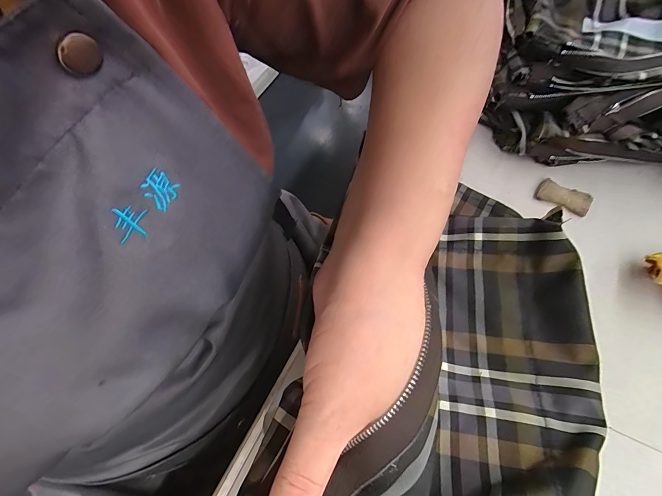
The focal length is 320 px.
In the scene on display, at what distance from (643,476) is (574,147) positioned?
0.936 feet

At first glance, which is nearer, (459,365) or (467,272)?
(459,365)

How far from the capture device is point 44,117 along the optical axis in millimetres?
124

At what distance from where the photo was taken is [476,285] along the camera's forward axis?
270mm

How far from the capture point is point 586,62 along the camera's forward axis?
0.318m

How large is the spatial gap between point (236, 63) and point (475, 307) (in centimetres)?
23.9

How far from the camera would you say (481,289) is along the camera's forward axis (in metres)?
0.269

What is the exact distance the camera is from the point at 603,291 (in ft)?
0.941

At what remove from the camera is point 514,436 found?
20.7cm

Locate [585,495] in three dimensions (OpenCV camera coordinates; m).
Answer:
(0.138, 0.135, 0.177)

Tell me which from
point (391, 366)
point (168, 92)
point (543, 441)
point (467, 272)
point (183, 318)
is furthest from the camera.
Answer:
point (467, 272)

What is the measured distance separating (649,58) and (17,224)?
1.751 feet

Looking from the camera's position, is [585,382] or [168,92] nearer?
[168,92]

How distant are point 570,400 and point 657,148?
0.960ft

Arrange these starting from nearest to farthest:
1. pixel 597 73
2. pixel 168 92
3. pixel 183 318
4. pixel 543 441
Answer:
pixel 168 92, pixel 183 318, pixel 543 441, pixel 597 73

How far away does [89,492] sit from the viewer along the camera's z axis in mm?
284

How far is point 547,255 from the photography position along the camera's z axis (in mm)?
255

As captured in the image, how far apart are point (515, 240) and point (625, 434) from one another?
15.3cm

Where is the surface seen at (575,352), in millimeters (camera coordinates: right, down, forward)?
(172, 73, 227)

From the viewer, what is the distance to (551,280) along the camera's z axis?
252 millimetres

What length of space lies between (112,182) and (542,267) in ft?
0.953

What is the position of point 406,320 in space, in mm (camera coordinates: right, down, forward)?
(32, 31, 136)

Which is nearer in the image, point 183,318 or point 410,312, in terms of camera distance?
point 410,312
